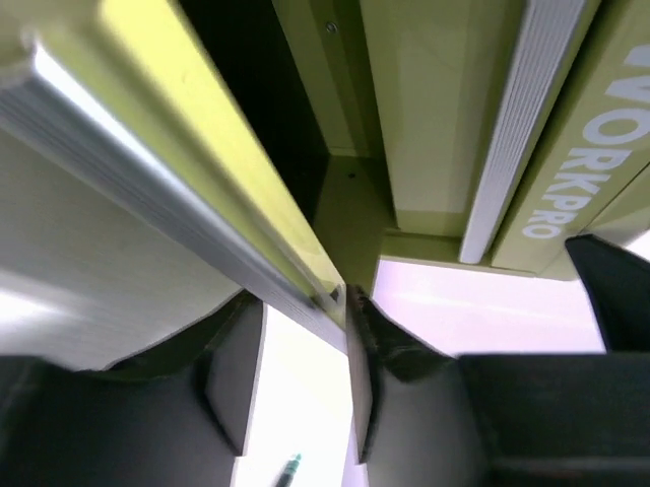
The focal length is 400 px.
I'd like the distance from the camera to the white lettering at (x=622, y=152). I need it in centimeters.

12.8 cm, roughly.

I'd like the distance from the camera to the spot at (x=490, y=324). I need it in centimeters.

71.2 cm, roughly.

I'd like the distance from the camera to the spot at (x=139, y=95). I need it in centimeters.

4.8 cm, roughly.

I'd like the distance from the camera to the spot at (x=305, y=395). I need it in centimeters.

39.6 cm, roughly.

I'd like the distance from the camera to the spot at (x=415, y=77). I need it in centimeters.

13.5 cm, roughly.

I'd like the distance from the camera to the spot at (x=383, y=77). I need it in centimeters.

14.0 cm, roughly.

